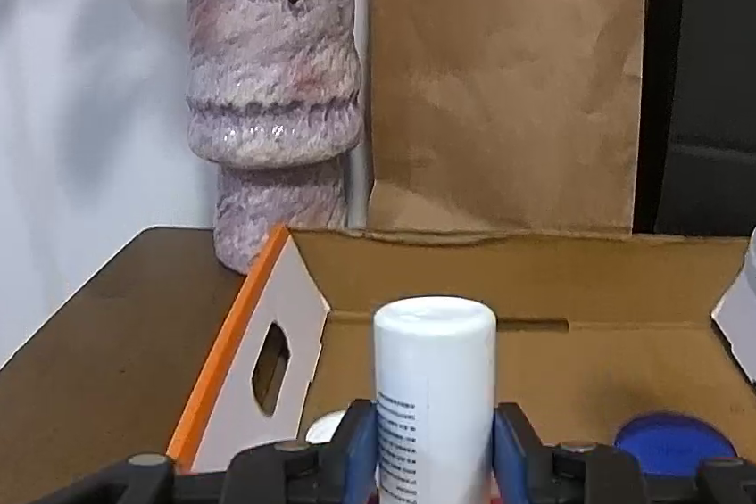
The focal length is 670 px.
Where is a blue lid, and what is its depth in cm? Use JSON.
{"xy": [666, 444], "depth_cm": 31.2}
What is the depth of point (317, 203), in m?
0.49
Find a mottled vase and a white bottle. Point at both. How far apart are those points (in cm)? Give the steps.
Mottled vase: at (274, 82), depth ≈ 42.3 cm
White bottle: at (433, 343), depth ≈ 13.5 cm
Gap across the image ≈ 16.9 cm
Depth gap = 42.3 − 13.5 = 28.8 cm
Straight-line distance = √(gap across the image² + depth gap²) = √(16.9² + 28.8²) = 33.4 cm
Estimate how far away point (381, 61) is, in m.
0.50
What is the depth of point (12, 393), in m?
0.35
